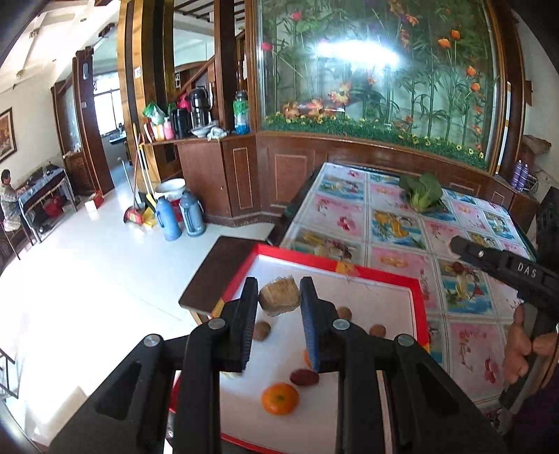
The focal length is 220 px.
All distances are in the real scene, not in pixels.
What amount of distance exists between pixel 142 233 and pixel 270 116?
1430mm

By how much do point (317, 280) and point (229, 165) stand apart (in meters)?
1.259

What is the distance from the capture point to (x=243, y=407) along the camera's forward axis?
15.6 cm

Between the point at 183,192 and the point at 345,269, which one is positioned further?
the point at 183,192

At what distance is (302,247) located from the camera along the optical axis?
1.171 ft

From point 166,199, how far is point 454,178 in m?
2.021

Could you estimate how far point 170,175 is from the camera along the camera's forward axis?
5.904ft

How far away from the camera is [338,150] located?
121.5cm

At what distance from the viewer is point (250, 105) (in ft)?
3.994

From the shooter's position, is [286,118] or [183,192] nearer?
[286,118]

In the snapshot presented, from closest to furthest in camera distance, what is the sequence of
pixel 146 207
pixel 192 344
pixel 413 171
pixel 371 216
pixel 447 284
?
pixel 192 344 → pixel 447 284 → pixel 371 216 → pixel 413 171 → pixel 146 207

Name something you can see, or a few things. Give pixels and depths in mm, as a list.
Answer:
- orange tangerine (280,399): 149 mm
- leafy green vegetable (421,192): 433 mm
- dark red date (304,378): 173 mm
- floral-panel cloth (395,224): 421 mm
- red-rimmed white tray (418,290): 251 mm

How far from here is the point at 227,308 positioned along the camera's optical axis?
0.088 metres

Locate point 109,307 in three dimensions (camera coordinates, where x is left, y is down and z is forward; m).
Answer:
(1.081, 0.500, 1.001)

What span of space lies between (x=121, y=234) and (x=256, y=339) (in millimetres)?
2035

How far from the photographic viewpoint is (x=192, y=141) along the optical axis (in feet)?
4.299

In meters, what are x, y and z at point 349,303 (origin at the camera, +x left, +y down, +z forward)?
(-0.097, 0.098, 0.264)

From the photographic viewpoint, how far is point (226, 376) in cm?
18.3
